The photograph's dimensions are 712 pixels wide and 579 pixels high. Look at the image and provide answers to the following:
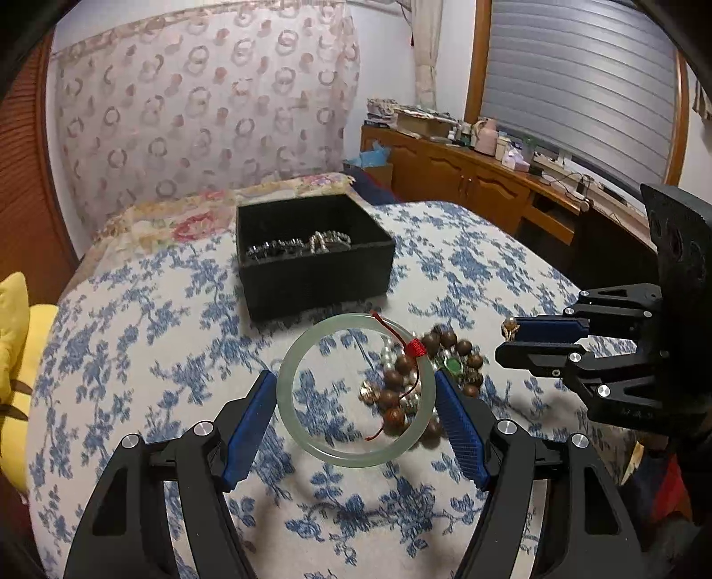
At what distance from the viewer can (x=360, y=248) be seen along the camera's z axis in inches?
8.34

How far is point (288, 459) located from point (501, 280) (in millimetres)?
296

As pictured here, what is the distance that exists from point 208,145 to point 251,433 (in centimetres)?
208.8

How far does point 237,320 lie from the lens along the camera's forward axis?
0.220m

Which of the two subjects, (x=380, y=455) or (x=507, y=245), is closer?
(x=380, y=455)

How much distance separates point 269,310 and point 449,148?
1.617 m

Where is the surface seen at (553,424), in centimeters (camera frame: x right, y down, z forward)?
(15.7, 9.6, 15.9)

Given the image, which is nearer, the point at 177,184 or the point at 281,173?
the point at 177,184

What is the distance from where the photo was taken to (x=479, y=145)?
4.576 feet

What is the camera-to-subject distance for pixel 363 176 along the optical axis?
1389 mm

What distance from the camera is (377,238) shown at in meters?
0.250

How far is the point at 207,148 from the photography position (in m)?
1.509

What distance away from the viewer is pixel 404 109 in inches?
60.08

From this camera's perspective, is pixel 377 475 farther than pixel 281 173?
No

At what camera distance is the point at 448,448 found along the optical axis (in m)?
0.151

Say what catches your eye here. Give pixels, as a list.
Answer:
- jade bangle (356, 392)

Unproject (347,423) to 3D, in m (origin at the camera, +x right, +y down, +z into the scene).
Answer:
(-0.005, 0.077, 0.163)

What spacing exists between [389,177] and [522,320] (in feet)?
6.402
